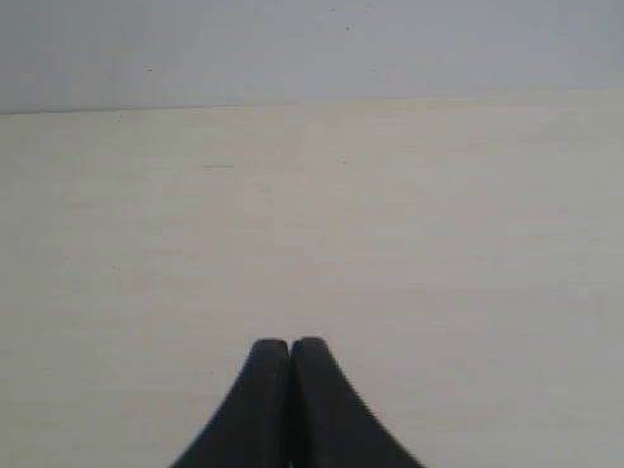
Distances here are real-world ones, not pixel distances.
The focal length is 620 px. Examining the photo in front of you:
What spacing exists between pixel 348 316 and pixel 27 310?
211mm

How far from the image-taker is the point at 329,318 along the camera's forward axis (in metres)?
0.401

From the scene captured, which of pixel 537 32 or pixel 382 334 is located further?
pixel 537 32

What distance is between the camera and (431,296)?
420 mm

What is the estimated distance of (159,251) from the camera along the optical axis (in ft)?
1.510

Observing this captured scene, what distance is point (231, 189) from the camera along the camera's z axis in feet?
1.749

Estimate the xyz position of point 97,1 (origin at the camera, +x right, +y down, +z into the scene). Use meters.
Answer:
(-0.212, -0.229, 0.603)

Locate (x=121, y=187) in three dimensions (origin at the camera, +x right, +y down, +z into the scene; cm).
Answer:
(-16.6, -4.1, 53.8)

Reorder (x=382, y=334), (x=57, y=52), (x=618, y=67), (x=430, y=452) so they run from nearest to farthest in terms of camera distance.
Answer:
(x=430, y=452), (x=382, y=334), (x=57, y=52), (x=618, y=67)

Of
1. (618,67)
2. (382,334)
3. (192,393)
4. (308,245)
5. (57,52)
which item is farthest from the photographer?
(618,67)

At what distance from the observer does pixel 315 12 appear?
24.67 inches

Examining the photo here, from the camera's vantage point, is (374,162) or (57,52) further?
(57,52)

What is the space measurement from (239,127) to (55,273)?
0.263 meters

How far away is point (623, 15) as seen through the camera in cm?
65.7

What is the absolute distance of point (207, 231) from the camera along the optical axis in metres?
0.482

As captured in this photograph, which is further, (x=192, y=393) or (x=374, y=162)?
(x=374, y=162)

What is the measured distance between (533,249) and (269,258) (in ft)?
0.630

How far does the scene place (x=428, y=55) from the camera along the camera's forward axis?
0.665 meters

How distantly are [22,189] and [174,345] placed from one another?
25.1cm

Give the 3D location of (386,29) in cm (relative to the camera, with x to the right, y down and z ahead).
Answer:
(7.6, -21.1, 64.4)

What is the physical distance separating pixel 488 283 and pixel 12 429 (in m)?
0.305

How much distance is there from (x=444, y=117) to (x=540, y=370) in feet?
1.141

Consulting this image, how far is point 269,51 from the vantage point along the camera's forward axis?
647 mm
